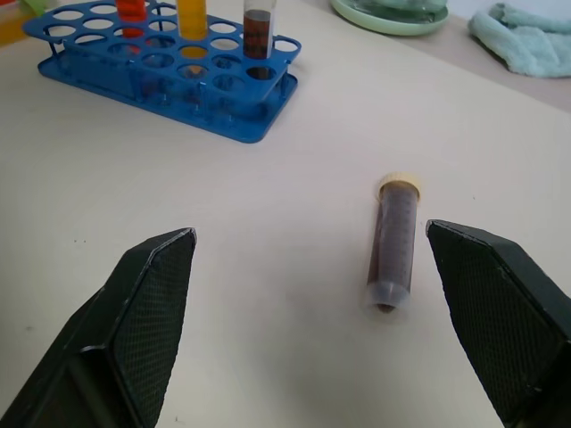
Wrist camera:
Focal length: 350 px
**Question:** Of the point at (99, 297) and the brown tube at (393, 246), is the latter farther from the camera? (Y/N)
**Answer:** Y

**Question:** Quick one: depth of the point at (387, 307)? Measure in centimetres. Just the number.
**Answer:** 21.4

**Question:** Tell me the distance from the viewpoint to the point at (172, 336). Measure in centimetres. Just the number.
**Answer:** 8.0

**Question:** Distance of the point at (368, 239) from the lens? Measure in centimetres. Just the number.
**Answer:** 25.5

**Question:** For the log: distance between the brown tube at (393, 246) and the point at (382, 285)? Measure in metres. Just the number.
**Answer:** 0.031

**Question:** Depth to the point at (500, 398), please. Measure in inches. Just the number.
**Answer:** 2.7

